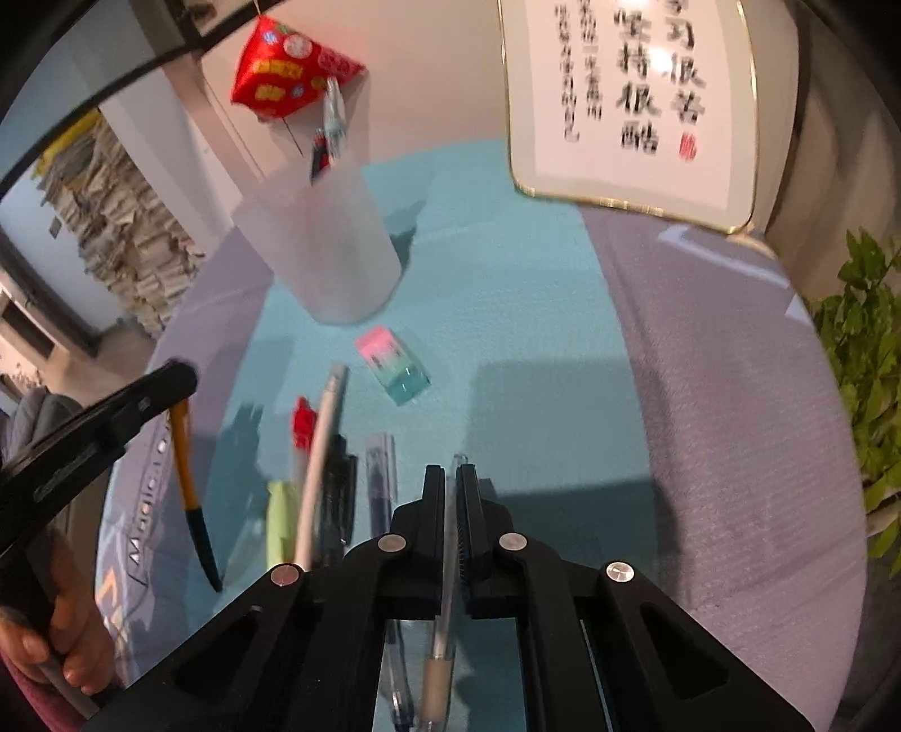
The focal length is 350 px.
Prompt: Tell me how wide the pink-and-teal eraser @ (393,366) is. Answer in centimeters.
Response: Approx. 2.2 cm.

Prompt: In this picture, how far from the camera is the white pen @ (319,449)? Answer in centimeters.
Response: Approx. 15.9 cm.

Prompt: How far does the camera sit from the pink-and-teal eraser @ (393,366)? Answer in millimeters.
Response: Approx. 174 mm.

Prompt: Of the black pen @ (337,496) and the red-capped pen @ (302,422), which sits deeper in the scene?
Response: The red-capped pen.

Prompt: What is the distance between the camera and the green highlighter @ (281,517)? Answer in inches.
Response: Approx. 5.8 in.

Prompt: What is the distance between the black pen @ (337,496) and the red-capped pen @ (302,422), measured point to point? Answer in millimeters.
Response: Approx. 48 mm.

